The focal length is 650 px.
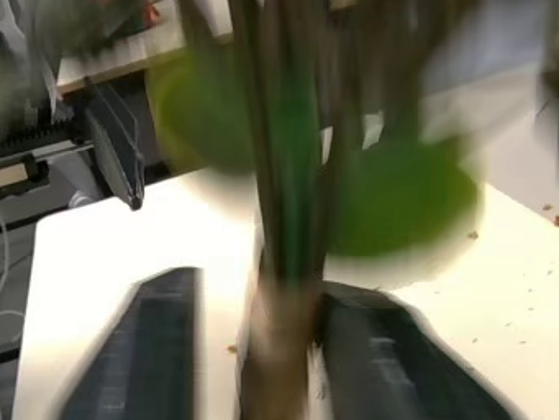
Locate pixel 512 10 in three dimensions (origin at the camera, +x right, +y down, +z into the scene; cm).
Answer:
(3.0, -2.6, 8.9)

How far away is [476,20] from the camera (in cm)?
8.8

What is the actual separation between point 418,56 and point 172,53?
33 mm

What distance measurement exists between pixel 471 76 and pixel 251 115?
0.034 m

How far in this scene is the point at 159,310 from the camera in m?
0.088

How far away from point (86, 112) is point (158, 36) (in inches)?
5.22

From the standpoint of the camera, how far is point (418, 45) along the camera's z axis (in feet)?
0.289

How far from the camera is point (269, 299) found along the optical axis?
0.308ft

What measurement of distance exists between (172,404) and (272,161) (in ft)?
0.117

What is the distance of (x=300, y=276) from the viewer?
3.62 inches

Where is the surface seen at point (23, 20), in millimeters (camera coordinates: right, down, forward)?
(-98, -73, 240)

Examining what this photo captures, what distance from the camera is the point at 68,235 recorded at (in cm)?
62.8

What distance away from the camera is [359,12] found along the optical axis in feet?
0.272

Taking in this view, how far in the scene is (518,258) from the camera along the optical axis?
1.467ft

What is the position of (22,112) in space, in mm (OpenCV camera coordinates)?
(-100, -38, 242)

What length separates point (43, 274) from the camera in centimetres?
56.9

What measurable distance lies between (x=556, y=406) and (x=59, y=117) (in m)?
0.274
